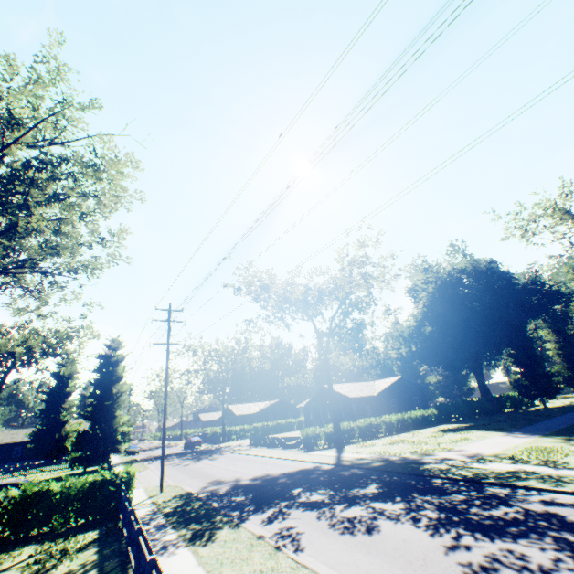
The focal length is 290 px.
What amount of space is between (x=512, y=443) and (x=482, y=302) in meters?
28.4

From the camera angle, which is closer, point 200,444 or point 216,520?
point 216,520

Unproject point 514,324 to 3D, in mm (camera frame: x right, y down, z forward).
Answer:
(36053, 6080, 46312)

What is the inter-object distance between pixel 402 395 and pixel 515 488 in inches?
1389

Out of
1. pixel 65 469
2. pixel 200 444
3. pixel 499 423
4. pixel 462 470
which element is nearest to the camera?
pixel 462 470

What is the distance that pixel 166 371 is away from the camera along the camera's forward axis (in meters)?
20.0

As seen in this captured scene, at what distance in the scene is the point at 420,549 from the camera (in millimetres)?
7330

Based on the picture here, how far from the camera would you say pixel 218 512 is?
1210cm

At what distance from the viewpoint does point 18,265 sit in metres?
17.8

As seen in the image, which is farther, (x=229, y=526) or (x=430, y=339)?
(x=430, y=339)

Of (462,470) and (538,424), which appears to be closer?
(462,470)

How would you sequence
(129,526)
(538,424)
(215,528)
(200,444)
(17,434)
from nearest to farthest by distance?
(129,526) → (215,528) → (538,424) → (200,444) → (17,434)

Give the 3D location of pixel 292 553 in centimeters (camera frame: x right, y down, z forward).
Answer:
(16, 705, 776)

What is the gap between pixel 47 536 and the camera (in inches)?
475

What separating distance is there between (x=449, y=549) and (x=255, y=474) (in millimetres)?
15065

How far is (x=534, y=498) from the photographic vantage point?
966 centimetres

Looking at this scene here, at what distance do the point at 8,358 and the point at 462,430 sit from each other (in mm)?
50217

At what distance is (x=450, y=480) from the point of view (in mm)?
12885

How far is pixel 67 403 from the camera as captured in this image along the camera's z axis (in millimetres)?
58046

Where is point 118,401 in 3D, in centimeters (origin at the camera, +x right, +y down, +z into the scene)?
(-2170, 1482, 3780)

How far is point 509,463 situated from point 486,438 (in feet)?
33.6

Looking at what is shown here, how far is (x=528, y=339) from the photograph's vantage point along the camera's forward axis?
44943 mm

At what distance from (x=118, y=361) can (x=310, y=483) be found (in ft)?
113
